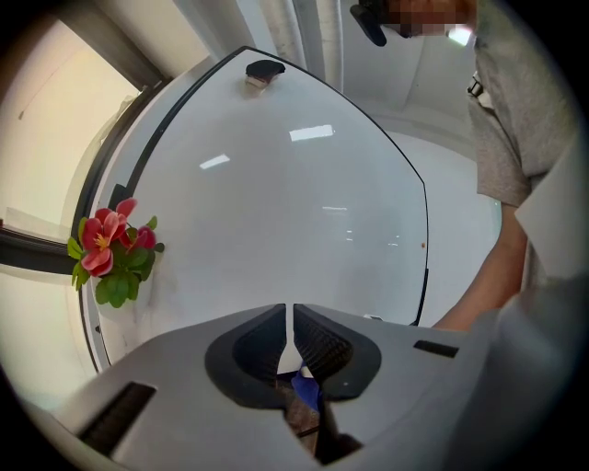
closest between the whiteboard @ (295, 212) and pixel (194, 250):
pixel (194, 250)
pixel (187, 255) camera range (centimeters):
18.2
depth of pixel (328, 130) (centimeters):
31.6
distance from camera to pixel (334, 300) (centimeters):
29.7
depth of pixel (404, 221) (centimeters):
48.7
Euclidean pixel (334, 300)–the whiteboard @ (295, 212) (centimeters):
21.9
viewer distance to pixel (177, 156) (centimeters):
17.4
